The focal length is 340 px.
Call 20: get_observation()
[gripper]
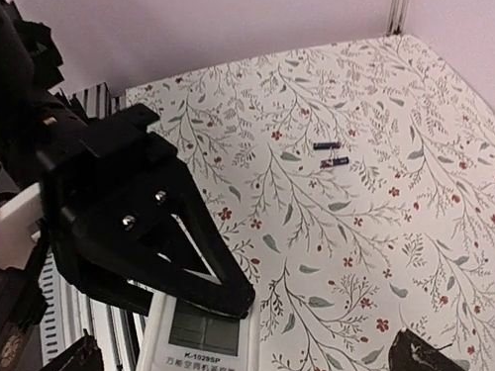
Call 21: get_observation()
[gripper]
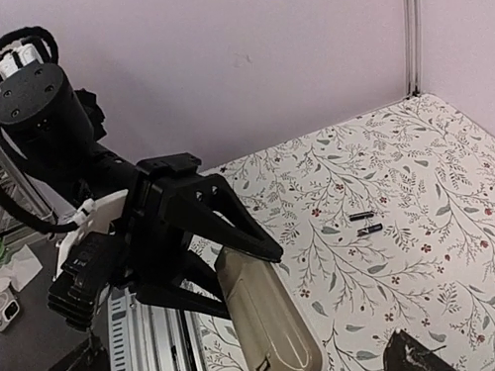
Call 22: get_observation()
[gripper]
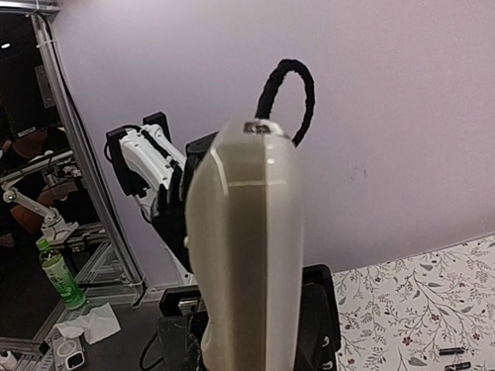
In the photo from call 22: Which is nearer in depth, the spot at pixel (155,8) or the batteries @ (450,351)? The batteries @ (450,351).
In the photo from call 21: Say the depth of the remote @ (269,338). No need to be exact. Depth: 6 inches.
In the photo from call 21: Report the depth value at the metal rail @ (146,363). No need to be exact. 18 inches from the camera.
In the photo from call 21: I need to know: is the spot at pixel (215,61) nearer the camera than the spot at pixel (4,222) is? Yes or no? yes
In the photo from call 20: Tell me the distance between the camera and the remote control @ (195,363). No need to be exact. The depth is 5 inches.
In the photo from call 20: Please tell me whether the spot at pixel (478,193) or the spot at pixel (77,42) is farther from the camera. The spot at pixel (77,42) is further.
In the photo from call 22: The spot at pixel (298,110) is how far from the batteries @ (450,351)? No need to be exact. About 21 inches apart.
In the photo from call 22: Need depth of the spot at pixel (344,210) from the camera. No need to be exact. Approximately 29 inches.
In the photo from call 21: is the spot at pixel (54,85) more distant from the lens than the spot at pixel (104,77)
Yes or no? no
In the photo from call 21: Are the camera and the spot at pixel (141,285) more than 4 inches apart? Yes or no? yes
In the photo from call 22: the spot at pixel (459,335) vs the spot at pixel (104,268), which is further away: It would be the spot at pixel (104,268).
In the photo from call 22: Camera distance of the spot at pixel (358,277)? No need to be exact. It's roughly 27 inches from the lens.
